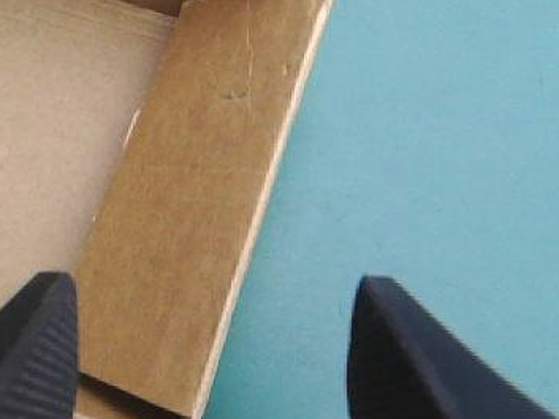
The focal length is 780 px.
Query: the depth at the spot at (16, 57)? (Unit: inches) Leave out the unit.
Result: 15.2
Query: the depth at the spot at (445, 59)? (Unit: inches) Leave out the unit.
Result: 16.1
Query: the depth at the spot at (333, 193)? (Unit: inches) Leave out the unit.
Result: 15.4
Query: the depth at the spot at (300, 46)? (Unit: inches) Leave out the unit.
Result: 11.4
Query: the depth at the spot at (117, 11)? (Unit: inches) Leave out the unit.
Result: 15.5
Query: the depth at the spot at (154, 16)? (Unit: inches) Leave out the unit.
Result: 15.6
